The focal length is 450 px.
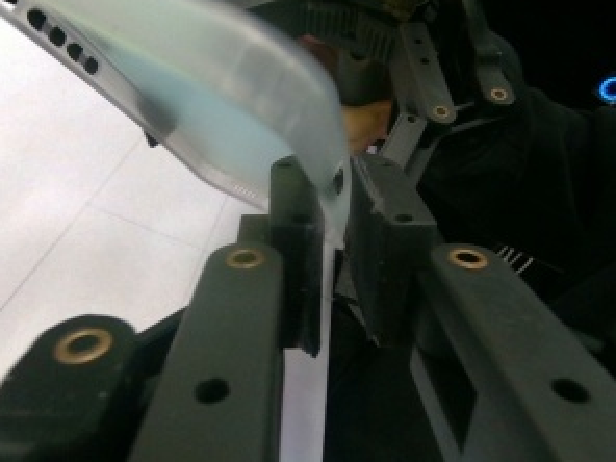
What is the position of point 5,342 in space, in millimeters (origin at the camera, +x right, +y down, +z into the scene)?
(-163, 60, 238)

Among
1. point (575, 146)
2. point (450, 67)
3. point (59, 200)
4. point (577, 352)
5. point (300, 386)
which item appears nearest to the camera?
point (577, 352)

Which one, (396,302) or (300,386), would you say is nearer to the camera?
(396,302)

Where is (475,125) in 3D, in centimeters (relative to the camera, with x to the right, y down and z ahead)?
(5.7, -3.6, 15.5)

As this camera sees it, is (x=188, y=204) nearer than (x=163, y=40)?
No

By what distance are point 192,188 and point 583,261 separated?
0.320m

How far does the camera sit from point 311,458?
0.264 meters

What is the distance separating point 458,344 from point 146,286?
10.56 inches

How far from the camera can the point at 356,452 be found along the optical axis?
279 mm

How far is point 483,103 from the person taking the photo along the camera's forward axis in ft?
0.501

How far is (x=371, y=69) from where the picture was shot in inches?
7.93

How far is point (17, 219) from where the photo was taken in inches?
11.63

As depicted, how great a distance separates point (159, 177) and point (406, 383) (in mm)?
259

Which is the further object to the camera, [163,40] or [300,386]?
[300,386]

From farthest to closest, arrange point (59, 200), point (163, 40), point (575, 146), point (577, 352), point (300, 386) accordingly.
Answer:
point (575, 146), point (59, 200), point (300, 386), point (163, 40), point (577, 352)

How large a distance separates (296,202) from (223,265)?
0.86 inches

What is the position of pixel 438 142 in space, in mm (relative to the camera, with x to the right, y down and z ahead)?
(43, -30, 151)

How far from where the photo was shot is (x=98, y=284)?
287 millimetres

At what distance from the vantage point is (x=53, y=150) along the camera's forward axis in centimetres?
35.5

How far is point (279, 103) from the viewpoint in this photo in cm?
9.0

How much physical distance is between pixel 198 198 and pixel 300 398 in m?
0.189

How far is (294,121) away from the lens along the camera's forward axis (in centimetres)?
9.3

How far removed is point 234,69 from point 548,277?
1.153 feet
